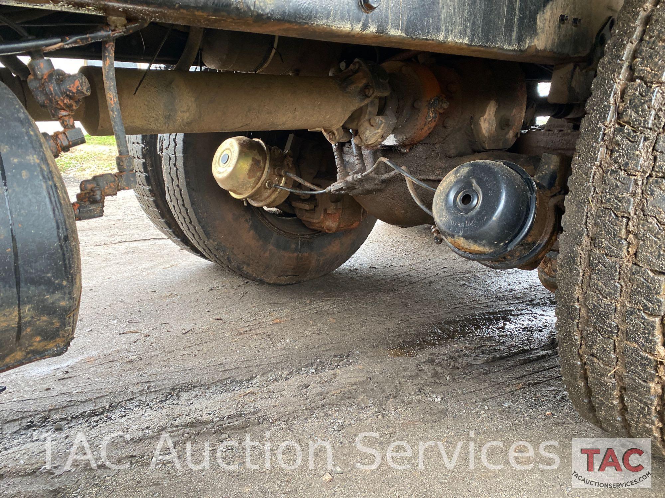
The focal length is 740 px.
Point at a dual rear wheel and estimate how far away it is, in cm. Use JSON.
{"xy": [228, 216], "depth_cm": 273.6}
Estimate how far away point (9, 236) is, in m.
1.411
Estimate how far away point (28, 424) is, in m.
2.063
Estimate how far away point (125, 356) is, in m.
2.452
